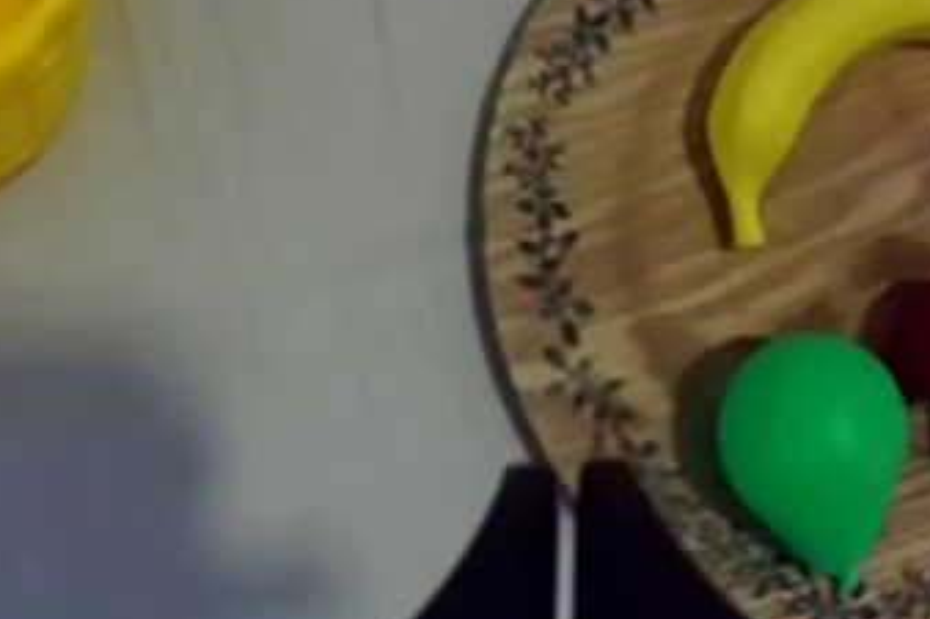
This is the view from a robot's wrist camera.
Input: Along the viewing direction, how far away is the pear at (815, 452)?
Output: 34.3 cm from the camera.
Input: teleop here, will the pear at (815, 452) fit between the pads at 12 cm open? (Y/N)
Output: Y
